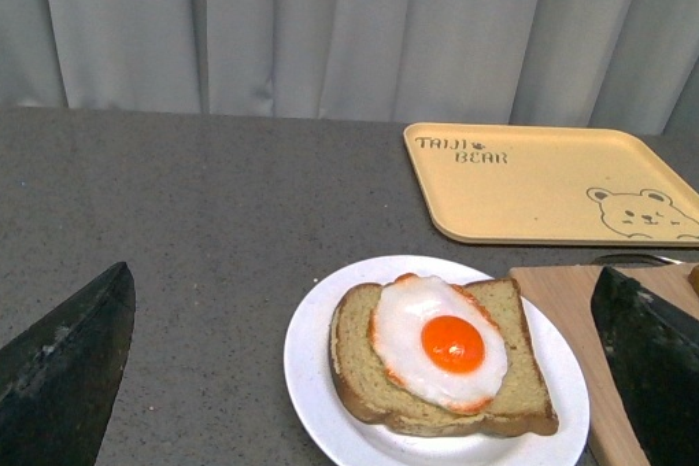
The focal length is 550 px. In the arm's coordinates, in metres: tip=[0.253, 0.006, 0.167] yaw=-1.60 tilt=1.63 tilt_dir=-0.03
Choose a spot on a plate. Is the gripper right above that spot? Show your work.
Plate: at (324, 422)
Going straight down, the gripper lands: below the picture
Error right in the picture ≈ 0.007 m
Error up in the picture ≈ 0.150 m
Picture right, in the arm's axes = (cos(yaw), sin(yaw)) = (cos(-1.60), sin(-1.60)) = (-0.029, -1.000)
Picture up, in the arm's axes = (-sin(yaw), cos(yaw)) = (1.000, -0.029)
Move = error right · picture right + error up · picture up = 0.007 · (-0.029, -1.000) + 0.150 · (1.000, -0.029) = (0.150, -0.011) m
Target = tip + move = (0.253, 0.006) + (0.150, -0.011) = (0.403, -0.005) m
Length of the move = √(0.150² + (-0.011)²) = 0.150 m
Lined up (within 0.02 m)? 0.150 ≥ 0.02, so no
